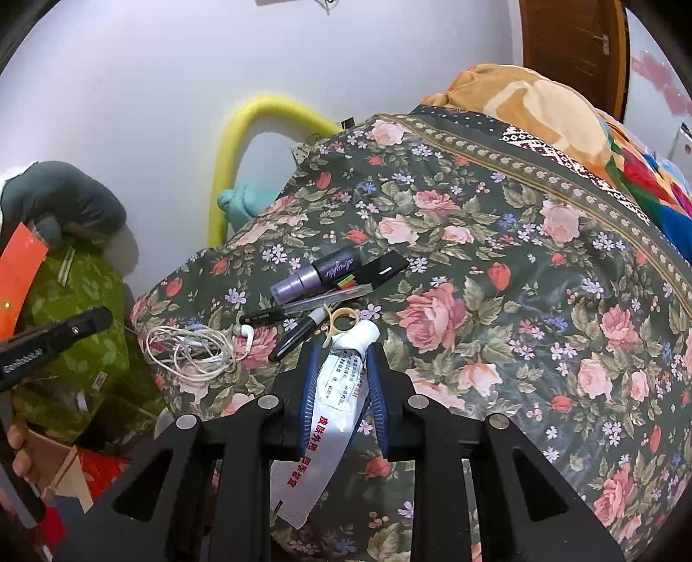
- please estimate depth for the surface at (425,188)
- approx. 32.2 centimeters
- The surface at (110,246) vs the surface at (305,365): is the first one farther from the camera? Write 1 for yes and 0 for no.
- 1
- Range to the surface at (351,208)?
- approx. 30.3 centimeters
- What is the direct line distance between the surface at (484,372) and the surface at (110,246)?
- approx. 103.1 centimeters
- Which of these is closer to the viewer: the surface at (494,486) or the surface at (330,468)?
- the surface at (494,486)
